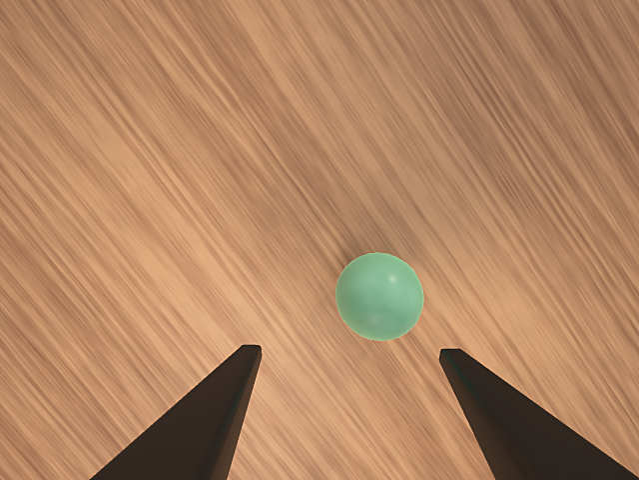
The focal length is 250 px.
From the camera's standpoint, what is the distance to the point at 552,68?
0.14m

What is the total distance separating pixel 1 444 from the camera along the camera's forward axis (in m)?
0.16

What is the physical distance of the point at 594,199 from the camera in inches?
5.64

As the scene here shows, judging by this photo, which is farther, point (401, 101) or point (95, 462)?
point (95, 462)

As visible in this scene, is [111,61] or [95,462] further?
[95,462]

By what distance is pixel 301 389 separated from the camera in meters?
0.15

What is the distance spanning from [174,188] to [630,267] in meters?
0.27

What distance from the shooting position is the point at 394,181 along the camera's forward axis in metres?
0.14

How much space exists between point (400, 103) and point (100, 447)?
27.6cm

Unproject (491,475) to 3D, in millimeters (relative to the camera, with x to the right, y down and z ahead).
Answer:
(109, 149, 160)

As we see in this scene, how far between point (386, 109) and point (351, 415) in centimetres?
18.2

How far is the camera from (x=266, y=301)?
14.9 cm

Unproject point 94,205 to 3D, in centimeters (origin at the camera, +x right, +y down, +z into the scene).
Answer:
(-12.9, -2.0, 14.4)

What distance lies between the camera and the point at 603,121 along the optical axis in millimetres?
139

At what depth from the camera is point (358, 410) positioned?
0.16 meters

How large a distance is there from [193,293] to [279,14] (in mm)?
162

